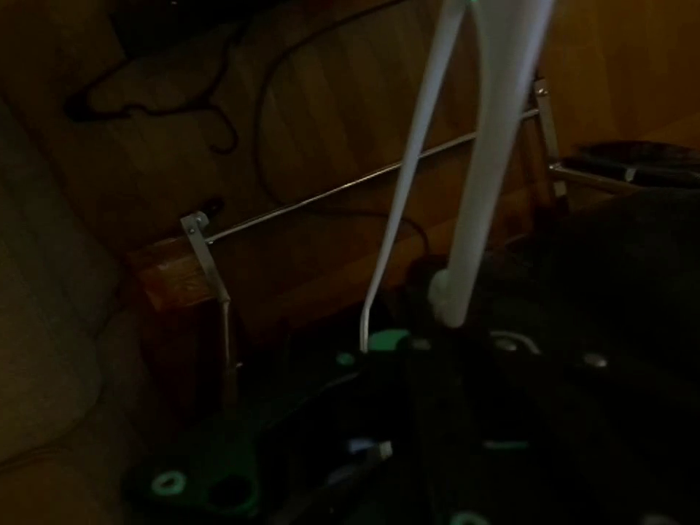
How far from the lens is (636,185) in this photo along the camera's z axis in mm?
729

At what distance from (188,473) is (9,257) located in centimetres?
61.9

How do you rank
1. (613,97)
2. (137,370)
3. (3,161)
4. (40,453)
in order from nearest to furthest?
(40,453) → (3,161) → (137,370) → (613,97)

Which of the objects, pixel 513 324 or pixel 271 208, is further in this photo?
pixel 271 208

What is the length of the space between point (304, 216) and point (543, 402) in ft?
3.288

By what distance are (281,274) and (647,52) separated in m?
0.911

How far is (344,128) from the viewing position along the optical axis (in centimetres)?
105.4

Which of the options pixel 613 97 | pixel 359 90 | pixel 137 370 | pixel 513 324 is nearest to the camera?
pixel 513 324

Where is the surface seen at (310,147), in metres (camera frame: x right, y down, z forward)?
(-0.077, -0.226, 1.050)

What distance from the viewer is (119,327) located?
0.904 m

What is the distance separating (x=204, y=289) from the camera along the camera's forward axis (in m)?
1.063

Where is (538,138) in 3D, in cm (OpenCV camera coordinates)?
(36.8, -24.2, 106.1)

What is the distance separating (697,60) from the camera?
1.194 metres

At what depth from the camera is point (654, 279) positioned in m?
0.468

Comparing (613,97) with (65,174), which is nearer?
(65,174)

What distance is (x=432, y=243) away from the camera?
1171 mm

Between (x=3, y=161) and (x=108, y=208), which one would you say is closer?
(x=3, y=161)

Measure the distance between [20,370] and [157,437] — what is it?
1.049ft

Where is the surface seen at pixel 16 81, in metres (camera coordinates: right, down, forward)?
(-0.572, -0.311, 0.901)

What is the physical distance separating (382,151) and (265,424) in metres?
1.025

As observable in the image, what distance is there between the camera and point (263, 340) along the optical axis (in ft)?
3.741

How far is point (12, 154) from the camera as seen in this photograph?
0.769 metres

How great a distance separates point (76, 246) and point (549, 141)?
877 mm
